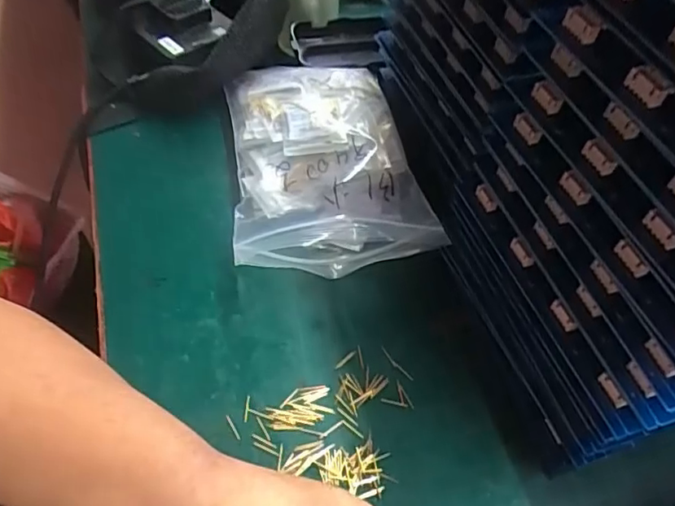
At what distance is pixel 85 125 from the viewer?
49.7cm

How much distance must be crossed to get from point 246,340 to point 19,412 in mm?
131

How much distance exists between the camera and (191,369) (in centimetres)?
34.6

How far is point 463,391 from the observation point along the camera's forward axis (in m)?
0.34

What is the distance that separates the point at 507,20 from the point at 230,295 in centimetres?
24.1

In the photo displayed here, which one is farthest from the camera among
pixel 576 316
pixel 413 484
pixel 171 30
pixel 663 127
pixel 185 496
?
pixel 171 30

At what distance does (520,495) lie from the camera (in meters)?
0.31

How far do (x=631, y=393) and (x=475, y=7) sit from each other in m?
0.23

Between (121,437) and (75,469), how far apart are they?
26 mm

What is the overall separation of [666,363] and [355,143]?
255mm

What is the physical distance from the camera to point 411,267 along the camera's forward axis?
0.38 m

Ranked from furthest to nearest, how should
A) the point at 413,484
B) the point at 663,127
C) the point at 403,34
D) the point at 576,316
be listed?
the point at 403,34 → the point at 413,484 → the point at 576,316 → the point at 663,127

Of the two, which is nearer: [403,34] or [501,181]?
[501,181]

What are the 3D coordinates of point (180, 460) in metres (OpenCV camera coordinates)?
(-0.068, 0.091, 0.244)

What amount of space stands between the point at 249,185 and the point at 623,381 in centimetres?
28.0

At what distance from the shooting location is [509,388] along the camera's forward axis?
342mm

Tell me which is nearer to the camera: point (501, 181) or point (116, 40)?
point (501, 181)

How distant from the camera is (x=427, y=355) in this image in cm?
35.5

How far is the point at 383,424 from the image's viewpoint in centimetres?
32.7

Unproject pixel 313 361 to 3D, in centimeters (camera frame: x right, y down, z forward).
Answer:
(-1.5, 6.9, 35.3)

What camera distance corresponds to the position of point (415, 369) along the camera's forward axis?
13.85 inches

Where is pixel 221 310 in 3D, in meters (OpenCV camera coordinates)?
(-0.077, 0.038, 0.373)

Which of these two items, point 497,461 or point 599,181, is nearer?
point 599,181
